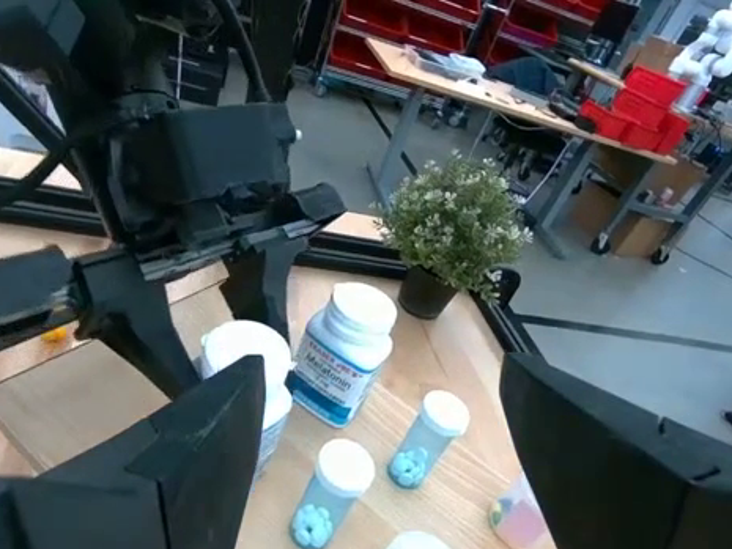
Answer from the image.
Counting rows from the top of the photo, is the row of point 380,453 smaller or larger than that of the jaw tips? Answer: larger
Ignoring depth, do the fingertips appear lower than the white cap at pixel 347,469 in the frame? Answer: no
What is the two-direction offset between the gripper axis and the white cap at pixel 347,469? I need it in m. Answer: 0.004 metres to the left; 0.097 metres down
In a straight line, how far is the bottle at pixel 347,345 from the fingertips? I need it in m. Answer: 0.179 metres
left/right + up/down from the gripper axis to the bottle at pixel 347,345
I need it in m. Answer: 0.003 metres to the left; 0.077 metres down
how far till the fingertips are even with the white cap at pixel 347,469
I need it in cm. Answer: 8.3 centimetres
